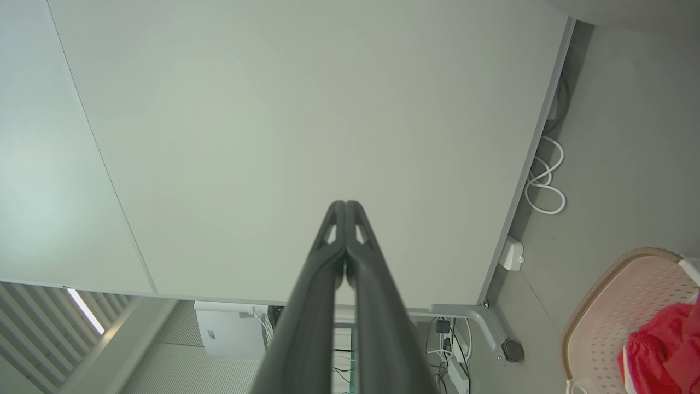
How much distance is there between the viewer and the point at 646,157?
0.451m

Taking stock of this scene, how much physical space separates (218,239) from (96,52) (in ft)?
1.857

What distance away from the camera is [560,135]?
663 mm

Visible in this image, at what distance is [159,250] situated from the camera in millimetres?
878

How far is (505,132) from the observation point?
0.654 m

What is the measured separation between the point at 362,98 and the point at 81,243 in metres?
1.054

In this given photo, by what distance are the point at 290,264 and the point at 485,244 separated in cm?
62.2

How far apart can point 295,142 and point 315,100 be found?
117mm

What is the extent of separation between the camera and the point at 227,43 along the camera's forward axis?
582 millimetres

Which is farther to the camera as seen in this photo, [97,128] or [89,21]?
[97,128]

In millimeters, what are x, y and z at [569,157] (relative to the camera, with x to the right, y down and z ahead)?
(540, -92, 638)

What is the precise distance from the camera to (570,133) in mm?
633

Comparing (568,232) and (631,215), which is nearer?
(631,215)

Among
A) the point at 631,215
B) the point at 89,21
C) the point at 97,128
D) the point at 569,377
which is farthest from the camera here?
the point at 97,128

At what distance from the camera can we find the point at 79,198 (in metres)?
0.788

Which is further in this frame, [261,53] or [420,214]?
[420,214]

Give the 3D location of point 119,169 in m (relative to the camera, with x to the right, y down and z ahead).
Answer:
(-0.642, -0.070, 0.733)

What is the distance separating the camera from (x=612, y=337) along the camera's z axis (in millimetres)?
422

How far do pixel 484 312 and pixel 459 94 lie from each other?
74.7 cm

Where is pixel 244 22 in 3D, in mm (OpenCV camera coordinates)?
(-220, -368, 561)

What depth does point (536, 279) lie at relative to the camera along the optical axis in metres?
0.749

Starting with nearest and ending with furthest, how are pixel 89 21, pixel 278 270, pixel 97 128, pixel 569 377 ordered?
pixel 569 377 → pixel 89 21 → pixel 97 128 → pixel 278 270

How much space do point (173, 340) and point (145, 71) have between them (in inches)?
113.67
